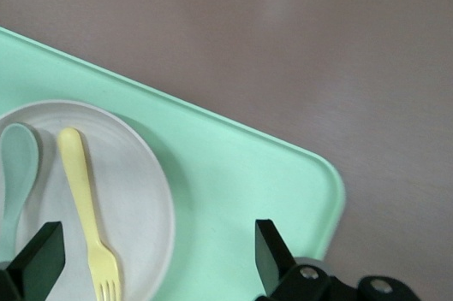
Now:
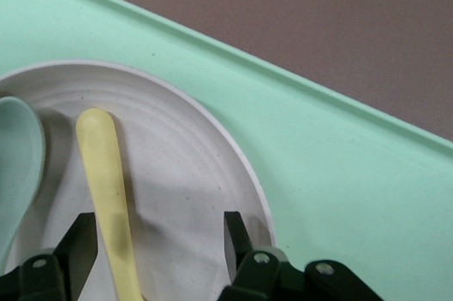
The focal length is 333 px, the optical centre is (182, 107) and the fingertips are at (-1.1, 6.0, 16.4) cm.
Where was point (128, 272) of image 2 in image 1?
[91, 228]
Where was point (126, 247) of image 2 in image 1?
[89, 213]
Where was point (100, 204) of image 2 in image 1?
[73, 186]
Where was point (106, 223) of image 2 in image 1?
[77, 197]
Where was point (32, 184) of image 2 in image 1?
[31, 177]
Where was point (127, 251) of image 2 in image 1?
[90, 215]
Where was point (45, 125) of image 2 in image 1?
[39, 139]
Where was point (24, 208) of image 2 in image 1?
[27, 191]
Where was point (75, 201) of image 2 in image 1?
[58, 186]
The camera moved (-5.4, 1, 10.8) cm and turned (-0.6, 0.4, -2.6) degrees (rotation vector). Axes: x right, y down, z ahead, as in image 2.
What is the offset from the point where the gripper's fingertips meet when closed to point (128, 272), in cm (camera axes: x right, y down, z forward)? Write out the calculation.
Same point in image 1: (91, 228)
Lens distortion: small
Without the rotation = (91, 228) rotated by (0.6, -0.4, 2.6) degrees = (84, 220)
Shift in y = 220 - 272 = -52 px
Pixels from centre = 220 - 107 = 113 px
Depth = (focal length × move down - pixels from centre × move ahead) / shift = (333 × 1 - 113 × 10.8) / (-52) = (333 - 1220.4) / (-52) = -887.4 / (-52) = 17.1 cm
Right of the camera = (x - centre x) × depth / focal length = (128 - 182) × 17.1 / 333 = -2.8 cm
Down from the camera = (y - centre y) × depth / focal length = (272 - 107) × 17.1 / 333 = 8.5 cm
Offset = (right, down, depth) - fingertips = (-2.8, 8.5, 17.1) - (-1.1, 6.0, 16.4) = (-1.7, 2.5, 0.7) cm
If I closed now, would that point be between the fingertips? no
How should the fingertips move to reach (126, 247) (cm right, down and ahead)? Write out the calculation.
Same point in image 1: (89, 213)
Lens distortion: small
Without the rotation = (89, 213) rotated by (0.6, -0.4, 2.6) degrees = (82, 205)
Shift in x = 82 - 126 = -44 px
Pixels from centre = 82 - 182 = -100 px
Depth = (focal length × move right - pixels from centre × move ahead) / shift = (333 × (-5.4) - (-100) × 10.8) / (-44) = (-1798.2 - (-1080)) / (-44) = -718.2 / (-44) = 16.3 cm
Right of the camera = (x - centre x) × depth / focal length = (126 - 182) × 16.3 / 333 = -2.7 cm
Down from the camera = (y - centre y) × depth / focal length = (247 - 107) × 16.3 / 333 = 6.9 cm
Offset = (right, down, depth) - fingertips = (-2.7, 6.9, 16.3) - (-1.1, 6.0, 16.4) = (-1.6, 0.9, -0.1) cm
If I closed now, would that point be between the fingertips? yes
